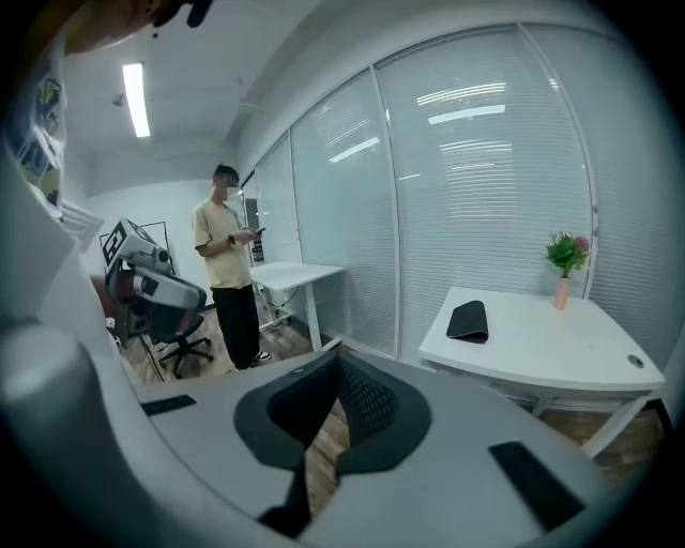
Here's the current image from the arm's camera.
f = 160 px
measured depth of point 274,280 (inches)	45
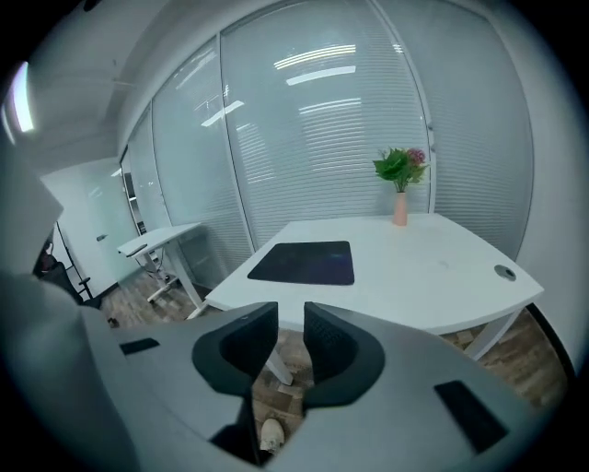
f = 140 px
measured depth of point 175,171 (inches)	40
